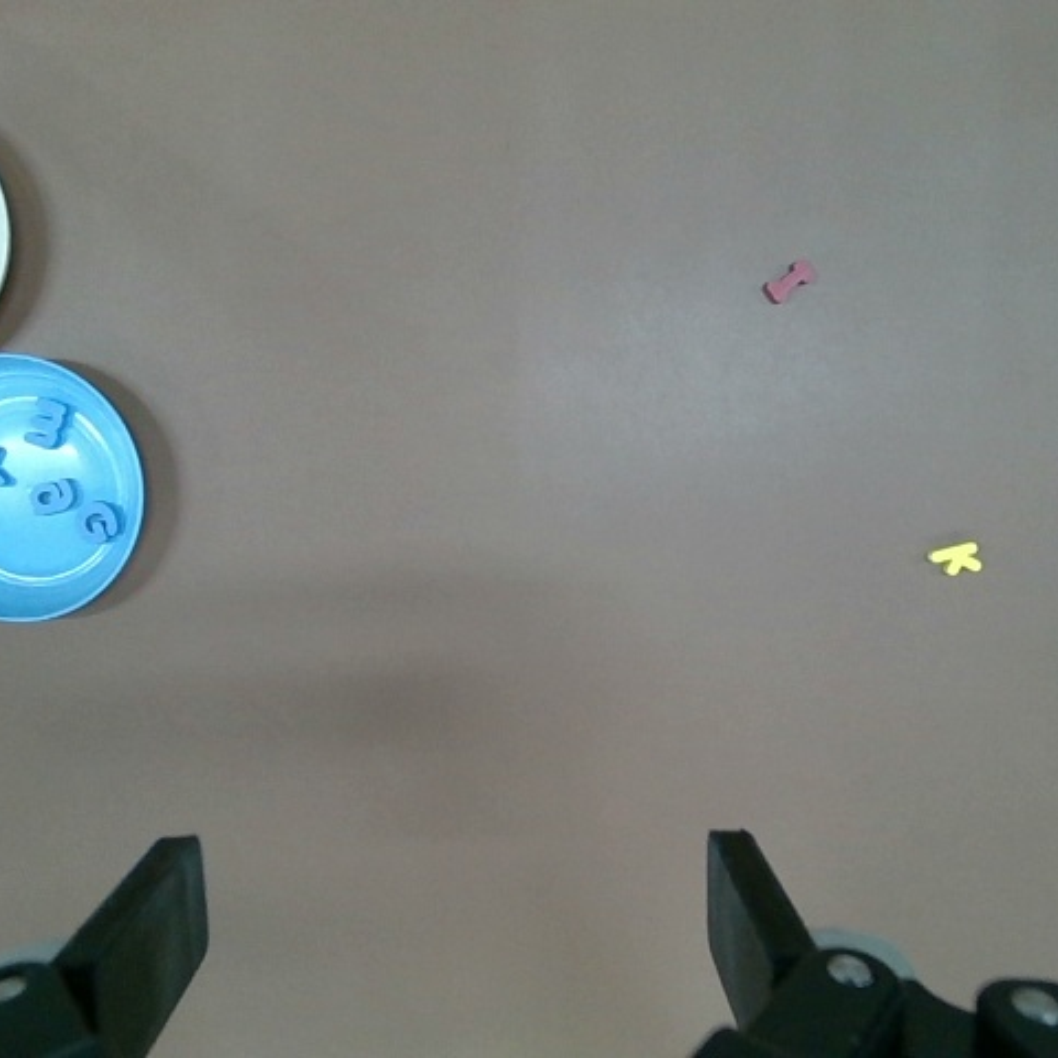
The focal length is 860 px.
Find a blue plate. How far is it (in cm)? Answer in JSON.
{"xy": [12, 463], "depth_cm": 64.7}
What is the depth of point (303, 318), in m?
0.63
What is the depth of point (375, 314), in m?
0.63
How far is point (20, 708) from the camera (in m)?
0.67
